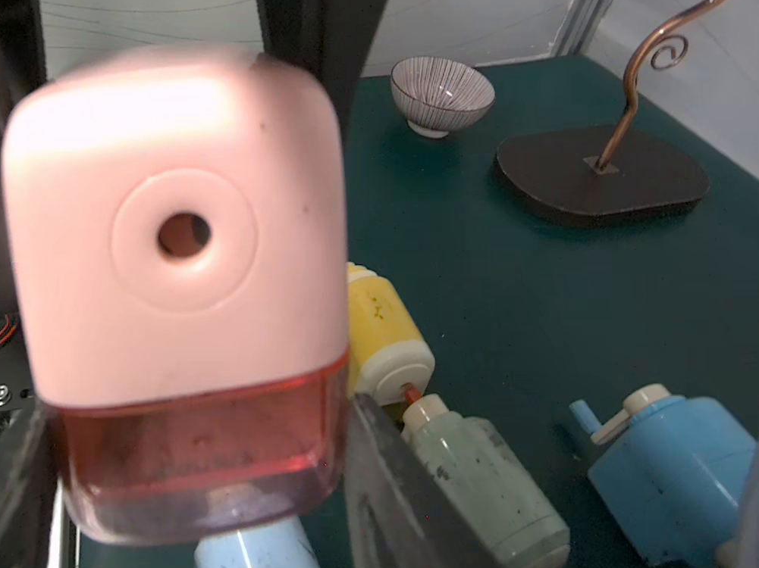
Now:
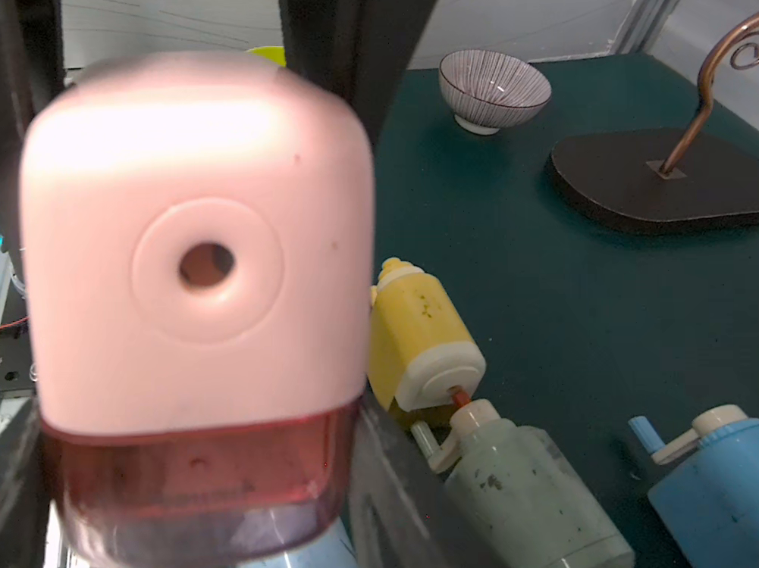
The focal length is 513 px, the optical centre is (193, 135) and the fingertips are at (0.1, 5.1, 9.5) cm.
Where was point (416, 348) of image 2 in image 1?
[369, 349]
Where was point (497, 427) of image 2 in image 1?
[445, 420]
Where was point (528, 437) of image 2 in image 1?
[473, 427]
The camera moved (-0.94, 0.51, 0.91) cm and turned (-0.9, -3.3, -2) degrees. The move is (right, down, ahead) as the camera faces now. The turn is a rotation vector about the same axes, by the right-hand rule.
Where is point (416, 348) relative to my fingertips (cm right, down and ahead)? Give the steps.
In image 1: (369, 349)
Lens distortion: small
Without the rotation = (369, 349) rotated by (0.9, 3.3, 2) degrees = (394, 351)
Shift in x = 394 - 416 = -22 px
Pixels from centre = 394 - 193 = 201 px
Depth = (focal length · move right - pixels from centre · move ahead) / shift = (513 · (-0.94) - 201 · 0.91) / (-22) = (-482.22 - 182.91) / (-22) = -665.13 / (-22) = 30.2 cm
Right of the camera ≈ 13.1 cm
Down from the camera ≈ 11.7 cm
Offset = (right, down, depth) - fingertips = (13.1, 11.7, 30.2) - (0.1, 5.1, 9.5) = (13.0, 6.6, 20.7) cm
Between the fingers? no
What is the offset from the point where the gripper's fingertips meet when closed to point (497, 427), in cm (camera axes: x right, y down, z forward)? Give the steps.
In image 1: (445, 420)
Lens distortion: small
Without the rotation = (445, 420) rotated by (0.9, 3.3, 2) degrees = (470, 427)
Shift in x = 470 - 497 = -27 px
Pixels from centre = 470 - 193 = 277 px
Depth = (focal length · move right - pixels from centre · move ahead) / shift = (513 · (-0.94) - 277 · 0.91) / (-27) = (-482.22 - 252.07) / (-27) = -734.29 / (-27) = 27.2 cm
Right of the camera ≈ 16.1 cm
Down from the camera ≈ 14.5 cm
Offset = (right, down, depth) - fingertips = (16.1, 14.5, 27.2) - (0.1, 5.1, 9.5) = (16.0, 9.4, 17.7) cm
Between the fingers? no
